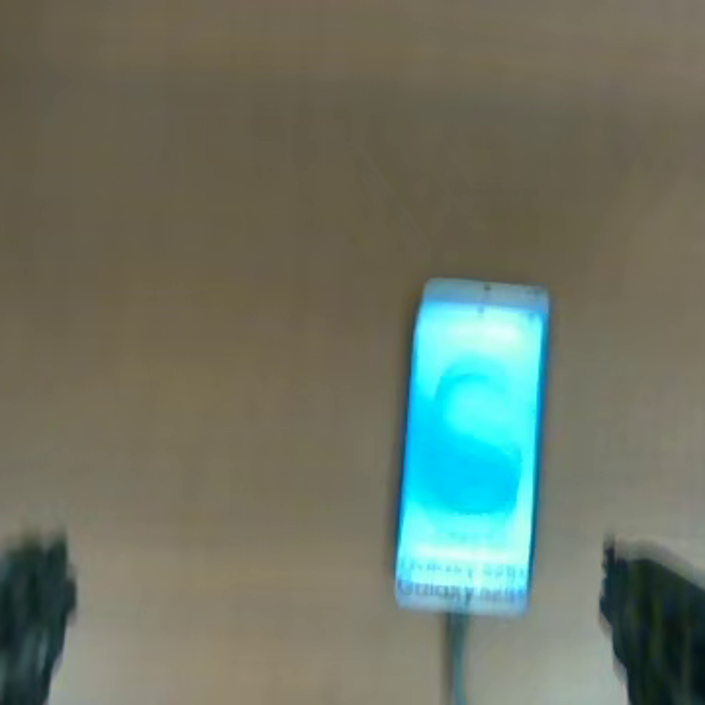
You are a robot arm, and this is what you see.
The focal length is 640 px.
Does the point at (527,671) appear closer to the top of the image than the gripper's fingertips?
No.

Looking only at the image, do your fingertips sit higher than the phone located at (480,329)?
No.

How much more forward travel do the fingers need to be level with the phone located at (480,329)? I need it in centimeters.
25.0 centimeters.

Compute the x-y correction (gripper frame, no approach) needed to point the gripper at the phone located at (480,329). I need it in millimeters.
Right by 72 millimeters; down by 70 millimeters.

